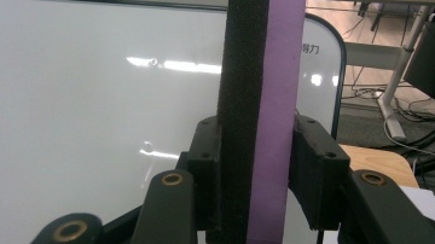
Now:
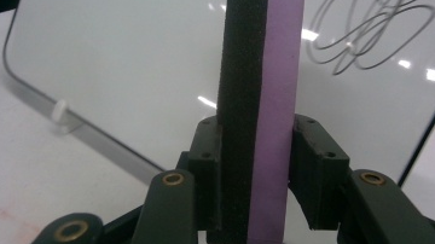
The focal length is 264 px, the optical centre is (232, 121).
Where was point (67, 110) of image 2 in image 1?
out of view
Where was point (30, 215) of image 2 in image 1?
out of view
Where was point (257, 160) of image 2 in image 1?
moved
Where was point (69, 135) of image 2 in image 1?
out of view
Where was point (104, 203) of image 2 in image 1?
out of view
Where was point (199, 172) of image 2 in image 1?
on the gripper
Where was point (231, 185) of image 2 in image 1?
moved
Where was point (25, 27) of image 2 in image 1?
out of view
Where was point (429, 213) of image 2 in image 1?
out of view
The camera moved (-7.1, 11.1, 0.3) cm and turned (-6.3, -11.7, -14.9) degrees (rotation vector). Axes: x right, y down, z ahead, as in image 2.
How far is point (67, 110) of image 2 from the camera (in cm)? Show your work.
In image 1: out of view, so can't triangulate
Estimated depth: about 25.4 cm
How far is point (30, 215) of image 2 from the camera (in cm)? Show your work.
In image 1: out of view, so can't triangulate
Estimated depth: about 20.7 cm
